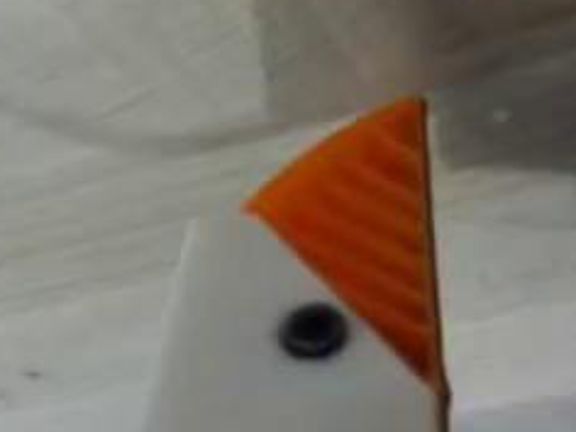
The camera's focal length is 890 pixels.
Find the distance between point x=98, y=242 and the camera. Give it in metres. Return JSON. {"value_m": 0.26}
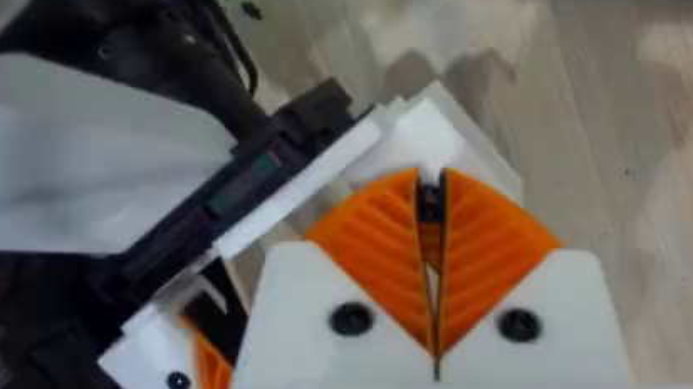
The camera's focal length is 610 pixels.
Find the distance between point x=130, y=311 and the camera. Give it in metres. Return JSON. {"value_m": 0.24}
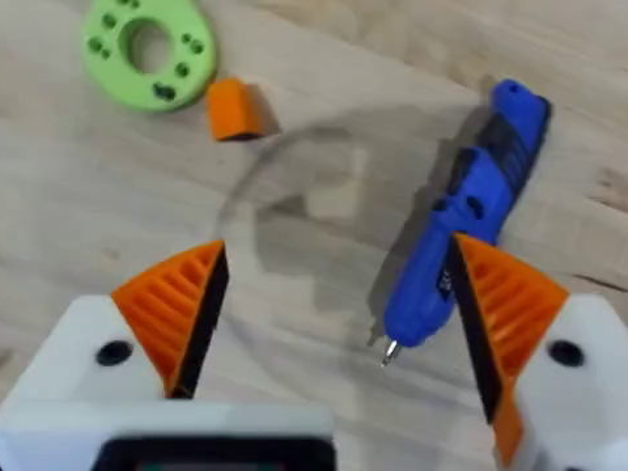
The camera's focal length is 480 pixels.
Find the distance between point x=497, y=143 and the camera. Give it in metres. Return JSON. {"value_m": 0.33}
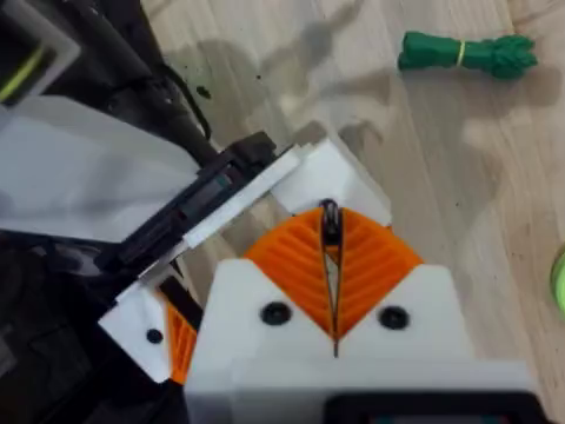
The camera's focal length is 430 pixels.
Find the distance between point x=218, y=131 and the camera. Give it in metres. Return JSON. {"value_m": 0.41}
